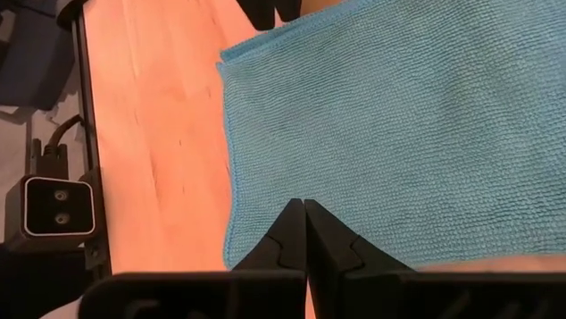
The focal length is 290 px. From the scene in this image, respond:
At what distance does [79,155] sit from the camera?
25.4 centimetres

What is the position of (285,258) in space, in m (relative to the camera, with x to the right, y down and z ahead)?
(0.000, 0.022, 0.063)

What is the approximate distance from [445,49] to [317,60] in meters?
0.070

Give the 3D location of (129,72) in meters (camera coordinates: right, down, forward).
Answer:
(-0.140, -0.079, 0.261)

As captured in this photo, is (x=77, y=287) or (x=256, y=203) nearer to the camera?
(x=256, y=203)

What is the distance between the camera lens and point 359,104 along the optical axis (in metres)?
0.164

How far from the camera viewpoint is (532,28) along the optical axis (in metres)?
0.133

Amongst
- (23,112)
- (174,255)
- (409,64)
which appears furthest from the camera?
(23,112)

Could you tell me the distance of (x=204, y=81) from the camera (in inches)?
8.57

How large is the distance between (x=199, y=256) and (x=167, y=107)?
11.8 cm

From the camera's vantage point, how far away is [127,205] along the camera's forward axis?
226 mm

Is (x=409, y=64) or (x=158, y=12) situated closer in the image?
(x=409, y=64)

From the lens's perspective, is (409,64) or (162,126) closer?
(409,64)

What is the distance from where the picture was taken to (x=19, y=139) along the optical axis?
1470 mm

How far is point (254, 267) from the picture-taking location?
59mm

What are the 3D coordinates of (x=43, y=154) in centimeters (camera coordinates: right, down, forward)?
(-19.1, -0.4, 22.7)

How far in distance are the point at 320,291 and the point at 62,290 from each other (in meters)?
0.249

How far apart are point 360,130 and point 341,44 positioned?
0.056 m

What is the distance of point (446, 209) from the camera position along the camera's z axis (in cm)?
13.5

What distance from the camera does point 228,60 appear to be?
0.211 m

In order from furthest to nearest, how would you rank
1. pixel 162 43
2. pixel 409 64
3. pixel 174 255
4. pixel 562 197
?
pixel 162 43
pixel 174 255
pixel 409 64
pixel 562 197

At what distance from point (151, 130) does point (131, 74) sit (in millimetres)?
66
